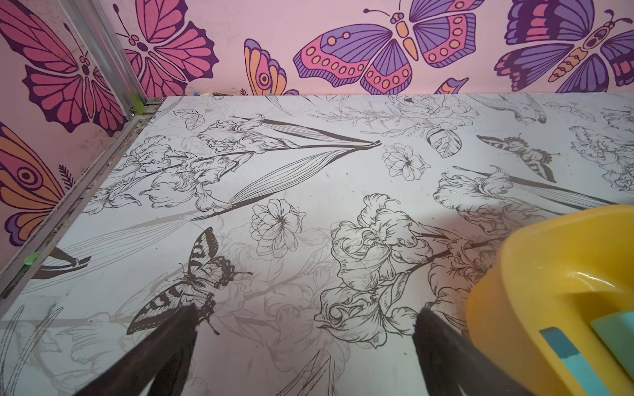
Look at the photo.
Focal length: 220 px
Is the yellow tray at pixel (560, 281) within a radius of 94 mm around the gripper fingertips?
No
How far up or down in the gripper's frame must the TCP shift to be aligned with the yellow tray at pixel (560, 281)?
53 mm down
